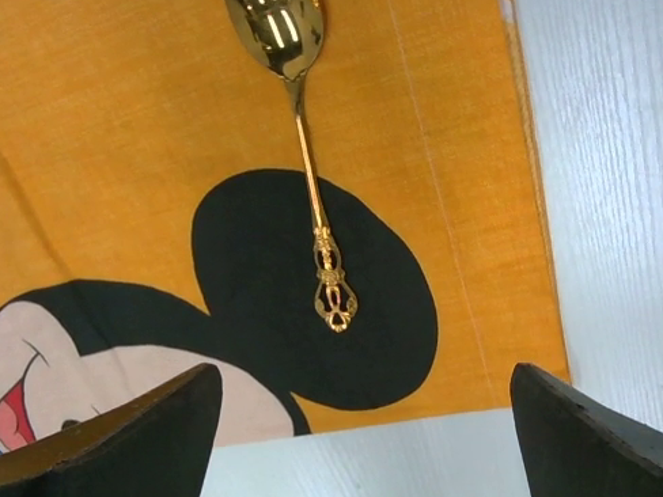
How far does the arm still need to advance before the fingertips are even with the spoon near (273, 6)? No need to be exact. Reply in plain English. Counting only the direction the gripper points, the spoon near (273, 6) is ahead of the jaw tips by 16 cm.
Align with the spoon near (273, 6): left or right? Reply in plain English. Horizontally, the spoon near (273, 6) is offset from the gripper to the left.
